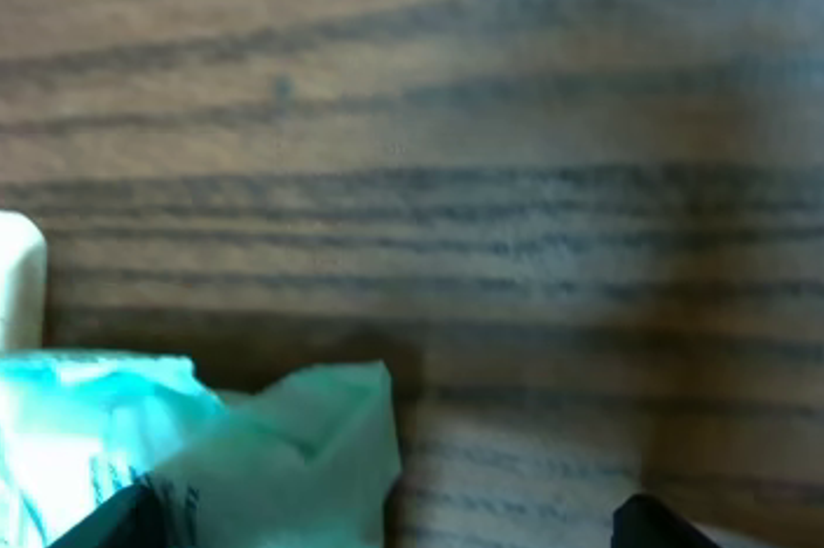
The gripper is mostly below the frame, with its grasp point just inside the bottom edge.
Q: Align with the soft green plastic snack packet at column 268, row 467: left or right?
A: Left!
